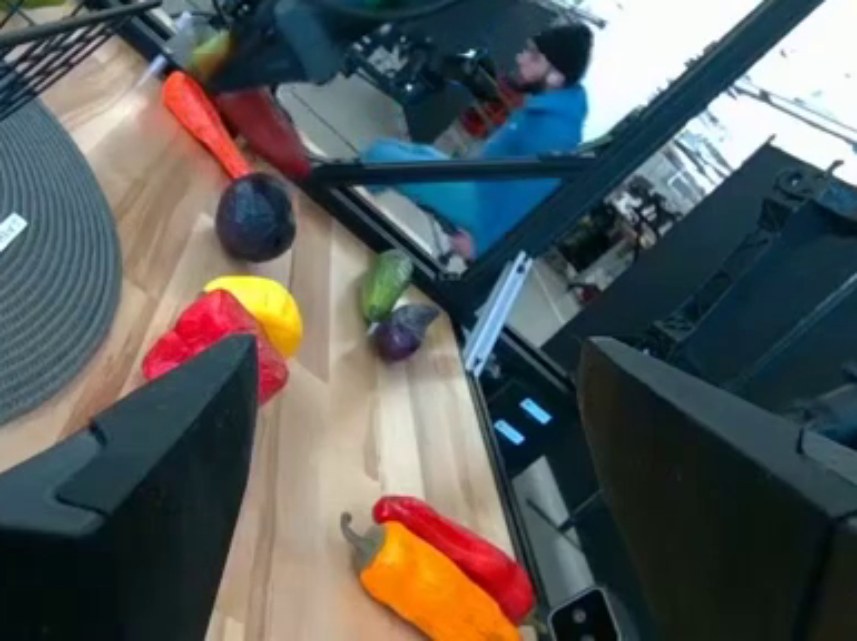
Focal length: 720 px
Query: How much do the fingers need to go left or right to get in line with the long red pepper near column 479, row 559? Measure in inches.
Result: right 2.1
Query: vertical distance from gripper axis to the long red pepper near column 479, row 559 (gripper frame)? Measure in inches.
Result: down 10.0
Query: How far ahead of the fingertips, along the approach axis, is the long red pepper near column 479, row 559? Measure in inches. Number only.
Result: 9.1
